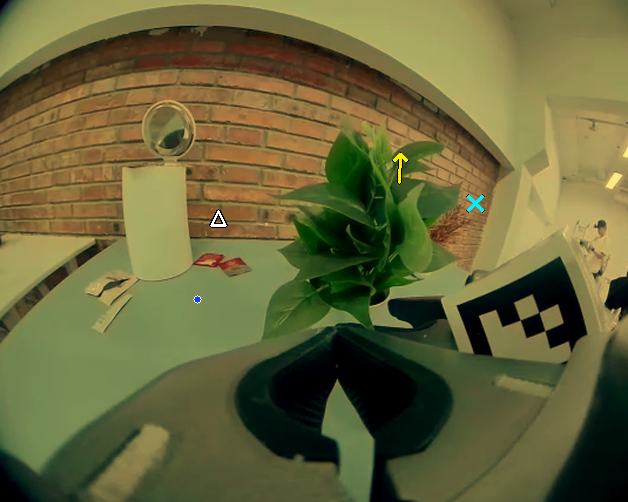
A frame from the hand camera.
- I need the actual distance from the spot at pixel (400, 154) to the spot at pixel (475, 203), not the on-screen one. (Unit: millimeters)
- ~1217 millimetres
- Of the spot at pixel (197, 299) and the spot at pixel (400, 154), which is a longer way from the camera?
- the spot at pixel (197, 299)
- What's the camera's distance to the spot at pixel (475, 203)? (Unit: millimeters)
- ~874 millimetres
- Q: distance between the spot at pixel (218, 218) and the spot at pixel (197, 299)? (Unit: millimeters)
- ~313 millimetres
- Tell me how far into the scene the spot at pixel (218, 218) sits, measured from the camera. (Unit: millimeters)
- ~509 millimetres
